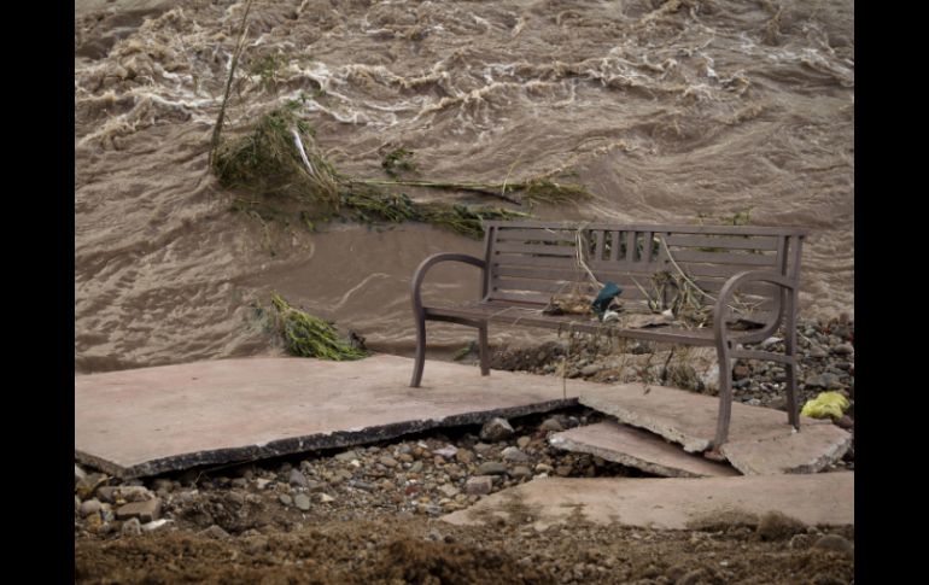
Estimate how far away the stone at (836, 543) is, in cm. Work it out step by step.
Opposite edges: (814, 542), (853, 548)
Actual size ~ 12.2 cm
Apparent size = sqrt((853 - 814)**2 + (548 - 542)**2) = 39 px
Focal length ~ 950 px
Depth = focal length * actual size / apparent size = 950 * 12.2 / 39 = 297.2 cm
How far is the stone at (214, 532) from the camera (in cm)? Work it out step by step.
Opposite edges: (204, 528), (229, 537)
Actual size ~ 9.9 cm
Apparent size = sqrt((229 - 204)**2 + (537 - 528)**2) = 27 px
Depth = focal length * actual size / apparent size = 950 * 9.9 / 27 = 348.3 cm
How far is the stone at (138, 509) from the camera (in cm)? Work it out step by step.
Opposite edges: (115, 515), (162, 506)
Actual size ~ 18.4 cm
Apparent size = sqrt((162 - 115)**2 + (515 - 506)**2) = 48 px
Depth = focal length * actual size / apparent size = 950 * 18.4 / 48 = 364.2 cm
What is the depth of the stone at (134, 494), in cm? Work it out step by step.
Opposite edges: (114, 493), (154, 494)
Actual size ~ 16.0 cm
Apparent size = sqrt((154 - 114)**2 + (494 - 493)**2) = 40 px
Depth = focal length * actual size / apparent size = 950 * 16.0 / 40 = 380.0 cm
